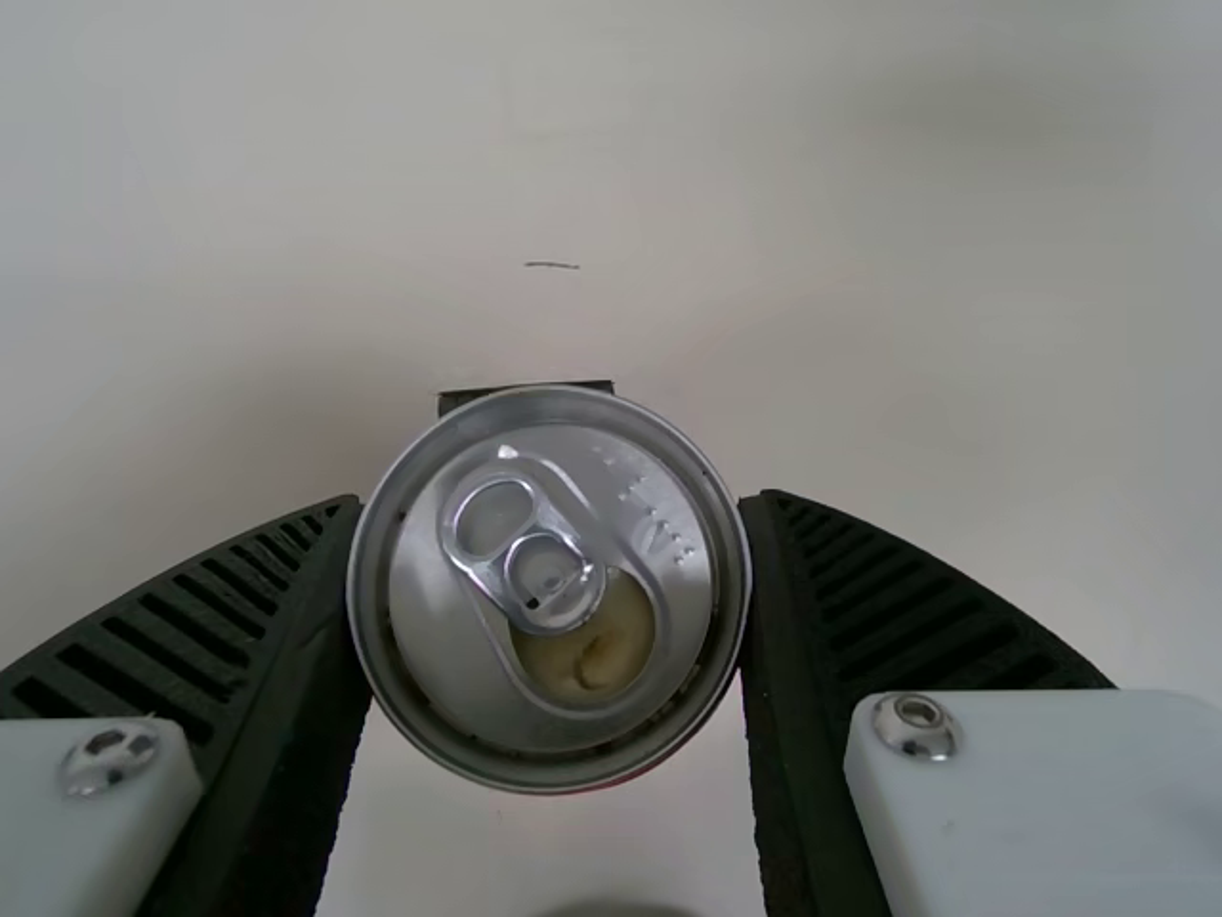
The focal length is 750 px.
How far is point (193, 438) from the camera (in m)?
0.279
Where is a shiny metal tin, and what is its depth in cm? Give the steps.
Pixel: (583, 491)
Edge pixels: (508, 787), (587, 390)
Size in the image = √((587 - 508)² + (787 - 390)²) = 405 px
Physical size ≈ 5.7 cm
Depth = focal length · physical size / size in the image = 750 · 5.7 / 405 = 10.6 cm
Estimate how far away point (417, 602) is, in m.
0.105
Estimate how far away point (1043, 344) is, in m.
0.338
